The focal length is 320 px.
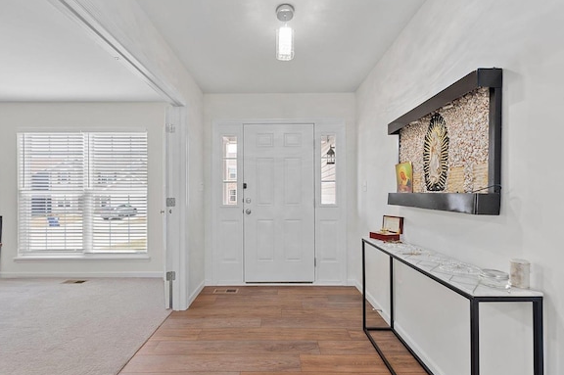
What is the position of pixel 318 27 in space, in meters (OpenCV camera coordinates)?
(0.28, -1.24, 2.48)

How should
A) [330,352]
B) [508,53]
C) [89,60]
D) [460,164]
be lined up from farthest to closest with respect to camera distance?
[89,60] > [330,352] > [460,164] > [508,53]

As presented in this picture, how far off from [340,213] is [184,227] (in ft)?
6.38

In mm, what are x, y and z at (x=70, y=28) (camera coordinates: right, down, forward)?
(-1675, -1258, 2482)

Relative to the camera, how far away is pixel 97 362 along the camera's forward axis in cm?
217

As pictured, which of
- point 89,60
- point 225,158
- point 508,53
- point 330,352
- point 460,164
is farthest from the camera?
point 225,158

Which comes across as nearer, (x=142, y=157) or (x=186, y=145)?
(x=186, y=145)

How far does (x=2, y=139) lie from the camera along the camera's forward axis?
4409 mm

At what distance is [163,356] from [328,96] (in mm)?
3336

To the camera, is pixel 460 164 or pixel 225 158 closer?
pixel 460 164

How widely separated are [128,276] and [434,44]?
4495 mm

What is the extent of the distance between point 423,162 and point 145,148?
3.73 m

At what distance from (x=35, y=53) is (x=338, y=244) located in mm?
3780

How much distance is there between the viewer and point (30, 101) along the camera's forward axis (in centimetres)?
436

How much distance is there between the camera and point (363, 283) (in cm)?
266

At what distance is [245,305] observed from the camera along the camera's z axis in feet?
10.8

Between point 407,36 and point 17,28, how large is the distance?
3.06 metres

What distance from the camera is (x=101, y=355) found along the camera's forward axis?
7.43ft

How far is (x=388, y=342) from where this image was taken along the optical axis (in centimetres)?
253

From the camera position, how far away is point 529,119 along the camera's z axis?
1307 mm

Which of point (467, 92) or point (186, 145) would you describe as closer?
point (467, 92)

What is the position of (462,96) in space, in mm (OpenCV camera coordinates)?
(945, -477, 1698)

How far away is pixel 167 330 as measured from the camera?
2.71 metres
